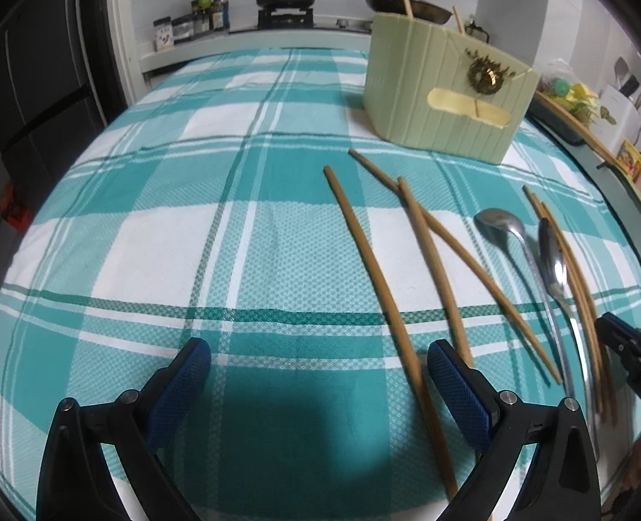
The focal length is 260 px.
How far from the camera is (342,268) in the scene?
13.8 centimetres

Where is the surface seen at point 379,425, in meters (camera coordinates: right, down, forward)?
(0.025, 0.069, 0.093)

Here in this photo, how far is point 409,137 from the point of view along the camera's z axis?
0.692 ft

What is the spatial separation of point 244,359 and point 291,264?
0.179 feet

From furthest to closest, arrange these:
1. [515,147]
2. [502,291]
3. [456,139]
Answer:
1. [515,147]
2. [456,139]
3. [502,291]

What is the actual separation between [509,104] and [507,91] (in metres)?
0.015

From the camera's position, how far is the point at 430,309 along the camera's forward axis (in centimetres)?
12.6

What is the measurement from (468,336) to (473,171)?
17.3cm

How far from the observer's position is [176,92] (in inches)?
12.64

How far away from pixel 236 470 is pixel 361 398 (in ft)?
0.206

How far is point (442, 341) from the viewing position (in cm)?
10.2

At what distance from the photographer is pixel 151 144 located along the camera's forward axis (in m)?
0.213

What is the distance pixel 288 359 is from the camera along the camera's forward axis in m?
0.109

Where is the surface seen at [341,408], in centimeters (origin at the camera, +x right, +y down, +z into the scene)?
(0.9, 6.2, 9.7)

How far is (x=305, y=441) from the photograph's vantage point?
0.289ft

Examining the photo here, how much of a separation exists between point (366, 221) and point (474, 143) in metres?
0.162

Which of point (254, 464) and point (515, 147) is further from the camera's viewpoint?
point (515, 147)

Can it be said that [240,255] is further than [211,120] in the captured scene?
No

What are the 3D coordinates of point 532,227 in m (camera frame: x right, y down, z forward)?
(0.190, -0.031, 0.176)

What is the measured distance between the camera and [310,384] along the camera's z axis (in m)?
0.103

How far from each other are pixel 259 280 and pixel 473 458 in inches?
5.56

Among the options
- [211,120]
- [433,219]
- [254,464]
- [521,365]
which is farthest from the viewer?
[211,120]
